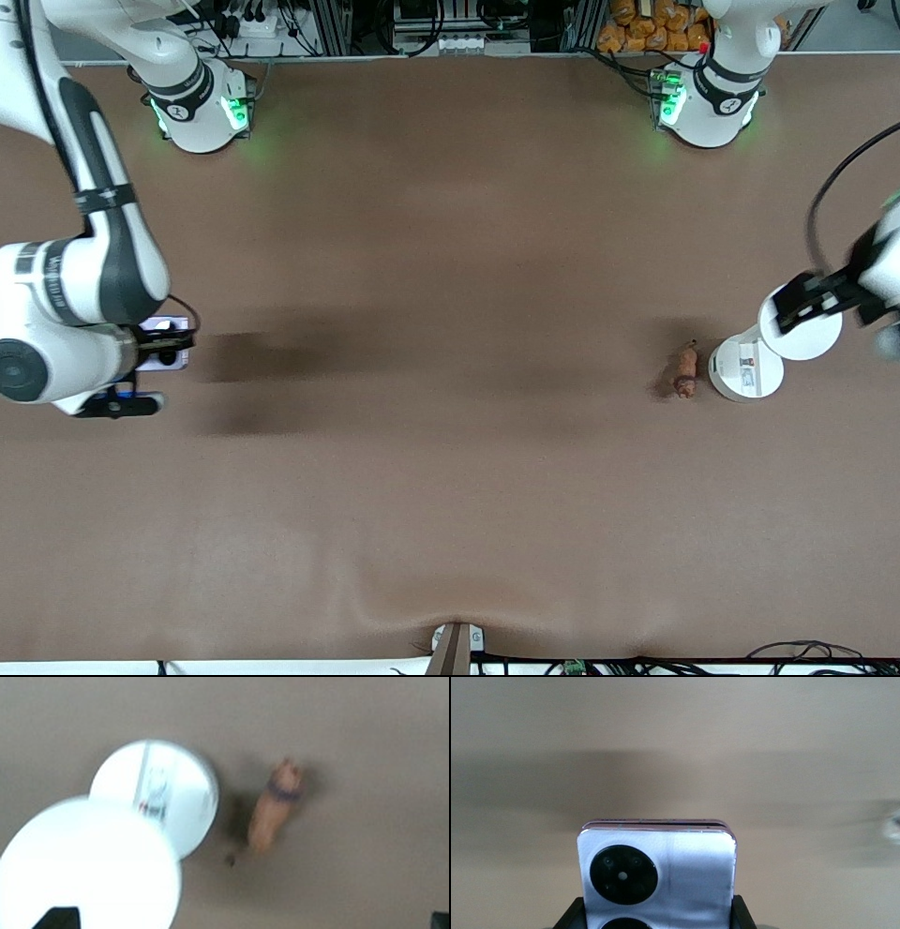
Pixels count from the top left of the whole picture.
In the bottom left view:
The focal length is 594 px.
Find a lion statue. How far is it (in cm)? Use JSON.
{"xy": [275, 807], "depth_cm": 52.8}
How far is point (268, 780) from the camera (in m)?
0.59
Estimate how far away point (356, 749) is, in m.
0.59
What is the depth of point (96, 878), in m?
0.37
